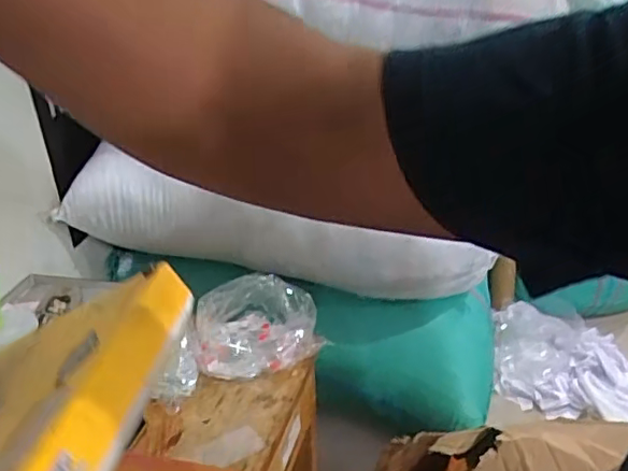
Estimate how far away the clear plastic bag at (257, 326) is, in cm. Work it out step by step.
Opposite edges: (194, 341), (321, 341)
Real size: about 19.9 cm
Apparent size = 321 - 194 = 127 px
Focal length: about 610 px
Distance from the camera = focal length * real size / apparent size = 610 * 19.9 / 127 = 95.6 cm
